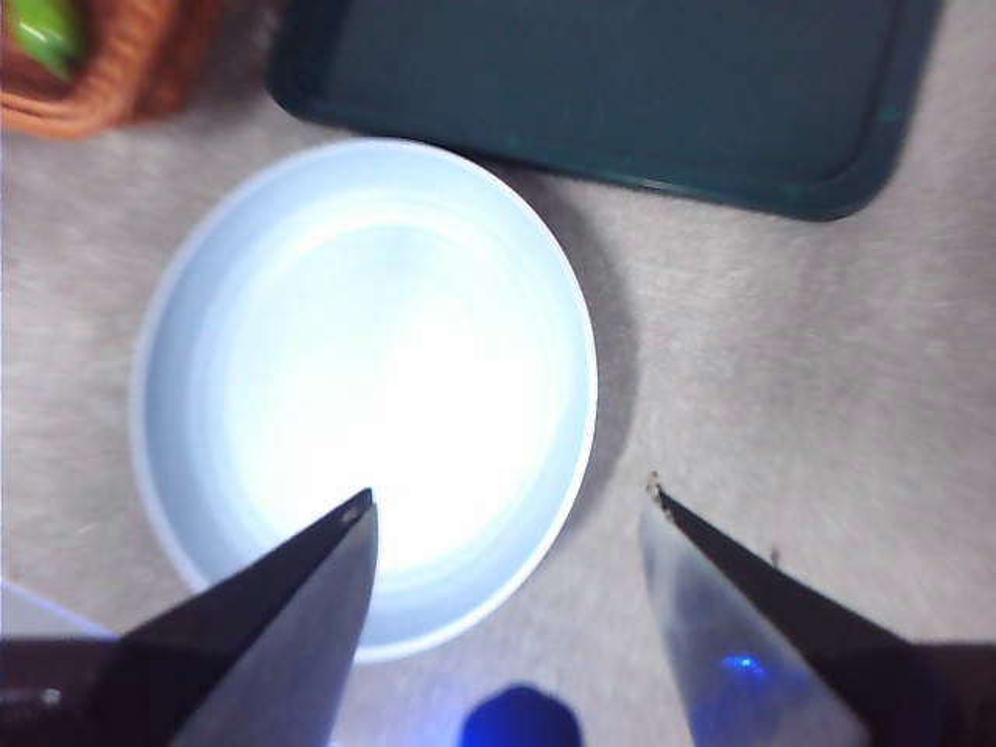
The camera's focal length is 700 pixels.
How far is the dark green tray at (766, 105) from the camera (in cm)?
28.0
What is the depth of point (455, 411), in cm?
28.3
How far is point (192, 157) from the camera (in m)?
0.336
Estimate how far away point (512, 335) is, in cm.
27.9
